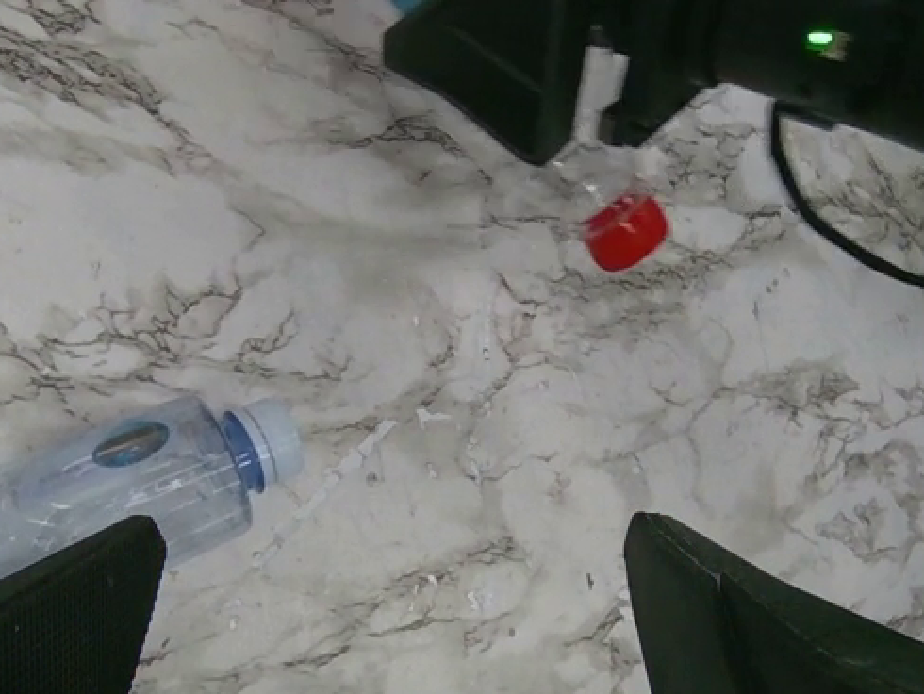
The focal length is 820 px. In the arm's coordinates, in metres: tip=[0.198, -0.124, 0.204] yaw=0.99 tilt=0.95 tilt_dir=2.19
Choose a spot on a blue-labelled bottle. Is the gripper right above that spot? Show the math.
Blue-labelled bottle: pixel (172, 466)
Spot straight below the gripper: (186, 472)
Offset right in the image ~ -0.002 m
Offset up in the image ~ 0.001 m
Image right, in the arm's axes = (cos(yaw), sin(yaw)) = (cos(0.99), sin(0.99)) = (0.549, 0.836)
Image up, in the arm's axes = (-sin(yaw), cos(yaw)) = (-0.836, 0.549)
Move = offset right * image right + offset up * image up = -0.002 * (0.549, 0.836) + 0.001 * (-0.836, 0.549) = (-0.002, -0.001) m
Target = tip + move = (0.198, -0.124) + (-0.002, -0.001) = (0.196, -0.125) m
Distance to move = sqrt((-0.002)**2 + (-0.001)**2) = 0.002 m
Lined up (within 0.02 m)? 0.002 < 0.02, so yes
